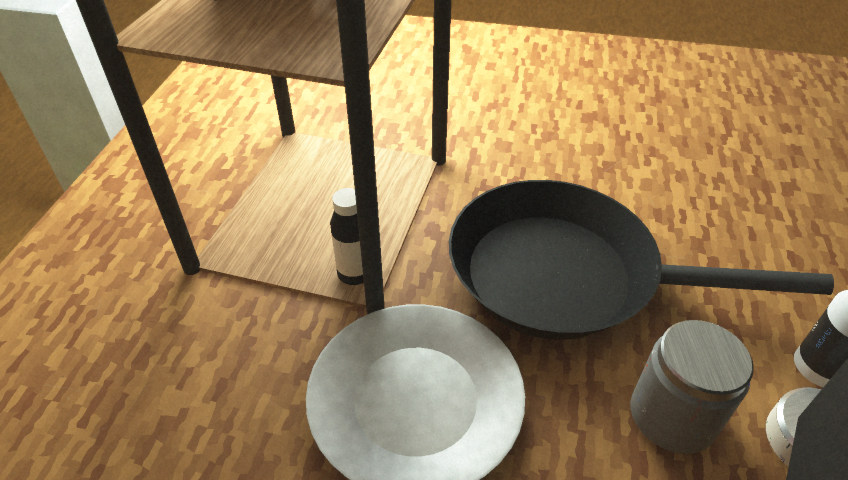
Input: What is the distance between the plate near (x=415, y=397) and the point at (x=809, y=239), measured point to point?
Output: about 21.4 inches
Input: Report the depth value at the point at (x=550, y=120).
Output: about 38.6 inches
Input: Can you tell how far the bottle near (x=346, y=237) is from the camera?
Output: about 26.9 inches
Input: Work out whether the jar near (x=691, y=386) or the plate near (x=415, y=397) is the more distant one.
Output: the plate
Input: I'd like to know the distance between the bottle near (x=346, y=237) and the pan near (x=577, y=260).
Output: about 11.2 inches
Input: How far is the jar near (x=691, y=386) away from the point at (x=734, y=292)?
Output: about 10.1 inches
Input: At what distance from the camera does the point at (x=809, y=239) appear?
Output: about 31.5 inches
